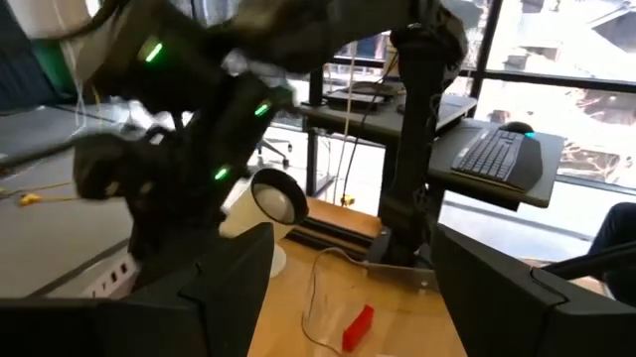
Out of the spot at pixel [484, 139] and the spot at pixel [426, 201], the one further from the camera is the spot at pixel [484, 139].
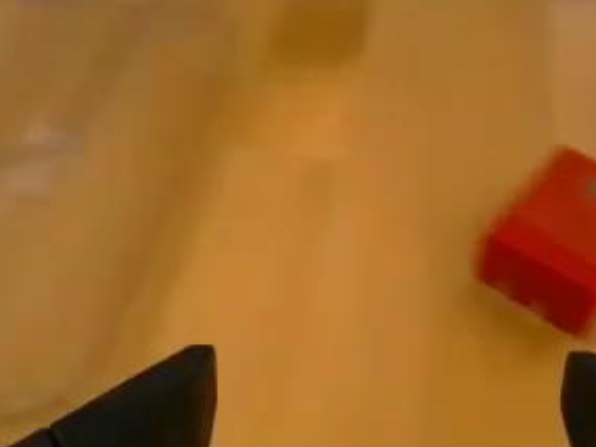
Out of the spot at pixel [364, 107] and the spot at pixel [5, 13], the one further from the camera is the spot at pixel [5, 13].
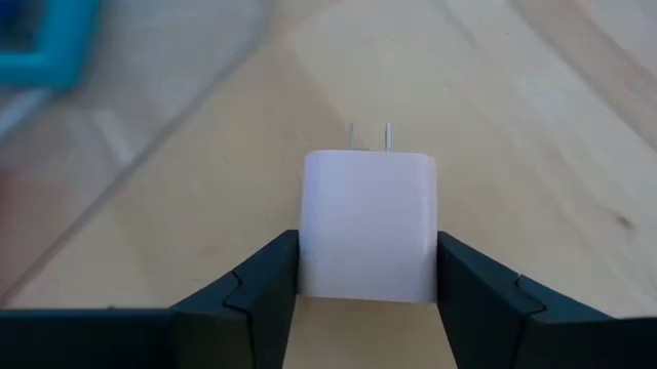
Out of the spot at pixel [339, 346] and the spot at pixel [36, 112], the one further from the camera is the spot at pixel [36, 112].
